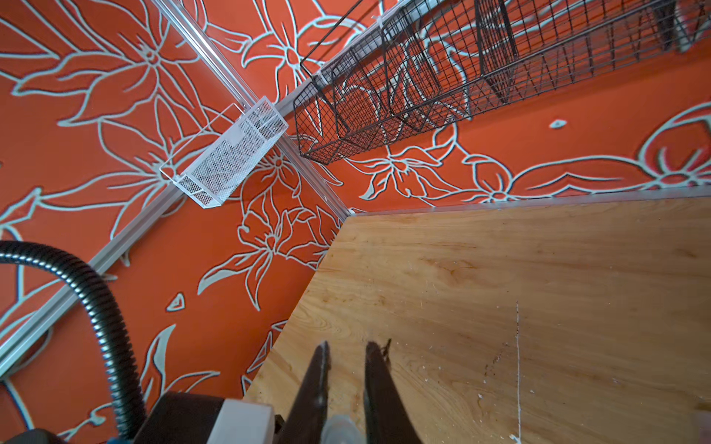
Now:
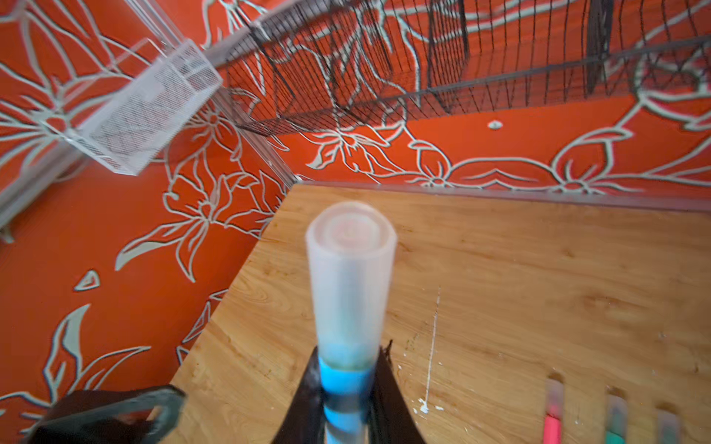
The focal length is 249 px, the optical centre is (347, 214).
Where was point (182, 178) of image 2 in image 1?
[253, 213]
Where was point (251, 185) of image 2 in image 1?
[309, 219]
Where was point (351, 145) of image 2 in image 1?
[402, 171]
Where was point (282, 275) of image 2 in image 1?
[341, 302]
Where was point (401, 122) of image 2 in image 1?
[452, 138]
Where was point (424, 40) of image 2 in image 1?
[471, 55]
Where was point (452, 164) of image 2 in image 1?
[513, 175]
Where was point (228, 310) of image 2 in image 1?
[289, 339]
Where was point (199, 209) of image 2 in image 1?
[265, 241]
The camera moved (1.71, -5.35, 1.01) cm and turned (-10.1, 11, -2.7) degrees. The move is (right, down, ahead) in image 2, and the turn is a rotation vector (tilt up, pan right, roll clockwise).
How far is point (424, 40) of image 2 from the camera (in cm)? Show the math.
In image 1: (471, 55)
Lens distortion: small, but non-square pixels can throw off triangulation
Depth by eye ~ 35.6 cm
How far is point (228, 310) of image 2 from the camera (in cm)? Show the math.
In image 1: (289, 339)
Lens distortion: small, but non-square pixels can throw off triangulation
Depth by eye ~ 64.5 cm
